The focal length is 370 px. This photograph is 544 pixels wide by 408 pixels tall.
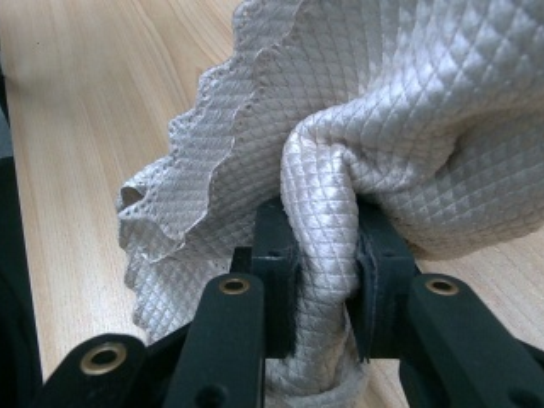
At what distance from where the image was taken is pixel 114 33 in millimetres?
275

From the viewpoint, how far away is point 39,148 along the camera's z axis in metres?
0.235

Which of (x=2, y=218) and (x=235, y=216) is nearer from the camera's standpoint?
(x=235, y=216)

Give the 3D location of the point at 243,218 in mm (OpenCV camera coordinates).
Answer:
(-7, 4, 99)

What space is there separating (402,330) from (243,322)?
0.033m

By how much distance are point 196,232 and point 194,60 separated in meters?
0.173

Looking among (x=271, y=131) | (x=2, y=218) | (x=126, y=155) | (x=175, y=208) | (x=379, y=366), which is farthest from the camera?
(x=2, y=218)

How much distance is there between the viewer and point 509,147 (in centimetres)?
6.7

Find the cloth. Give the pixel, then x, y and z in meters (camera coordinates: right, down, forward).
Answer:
[436, 111], at (0.029, -0.016, 0.063)

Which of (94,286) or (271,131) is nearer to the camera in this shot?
(271,131)

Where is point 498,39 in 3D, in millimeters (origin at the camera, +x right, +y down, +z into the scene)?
(33, -24, 52)

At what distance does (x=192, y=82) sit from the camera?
0.748 feet

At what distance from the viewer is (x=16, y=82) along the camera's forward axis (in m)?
0.278

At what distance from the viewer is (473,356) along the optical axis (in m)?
0.051

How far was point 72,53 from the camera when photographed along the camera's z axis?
0.907 feet

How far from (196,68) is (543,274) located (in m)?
0.210

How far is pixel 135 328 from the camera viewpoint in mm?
162

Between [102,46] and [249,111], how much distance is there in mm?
244
